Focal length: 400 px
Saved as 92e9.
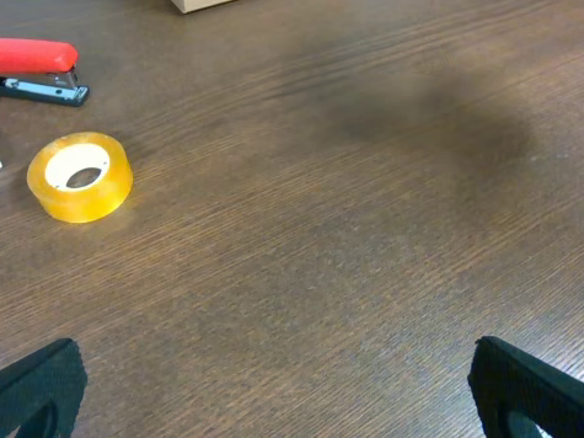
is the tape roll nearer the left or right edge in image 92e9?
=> left
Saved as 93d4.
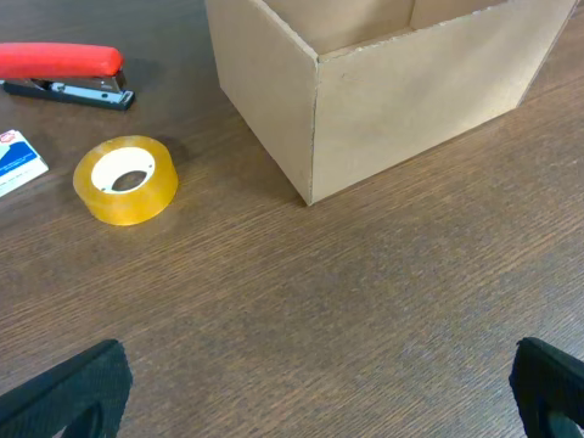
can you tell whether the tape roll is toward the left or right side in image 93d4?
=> left
